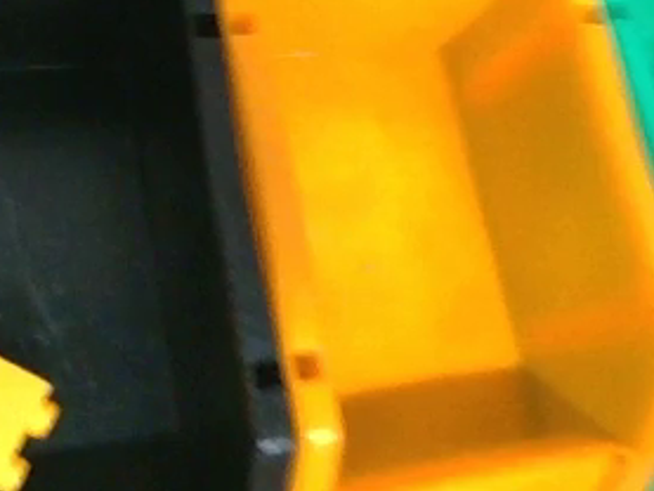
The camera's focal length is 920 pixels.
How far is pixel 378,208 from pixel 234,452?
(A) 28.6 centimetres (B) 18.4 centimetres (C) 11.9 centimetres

(C) 11.9 centimetres

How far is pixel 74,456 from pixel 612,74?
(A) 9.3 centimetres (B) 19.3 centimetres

(B) 19.3 centimetres

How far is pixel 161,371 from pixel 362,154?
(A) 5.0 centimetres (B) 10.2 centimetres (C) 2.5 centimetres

(B) 10.2 centimetres

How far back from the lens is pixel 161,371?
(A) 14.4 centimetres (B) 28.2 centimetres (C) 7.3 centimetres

(B) 28.2 centimetres

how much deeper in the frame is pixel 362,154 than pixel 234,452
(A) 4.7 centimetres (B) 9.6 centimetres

(B) 9.6 centimetres

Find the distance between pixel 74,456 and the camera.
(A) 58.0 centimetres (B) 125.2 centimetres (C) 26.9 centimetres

(C) 26.9 centimetres

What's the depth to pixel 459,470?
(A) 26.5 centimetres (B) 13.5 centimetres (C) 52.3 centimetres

(A) 26.5 centimetres

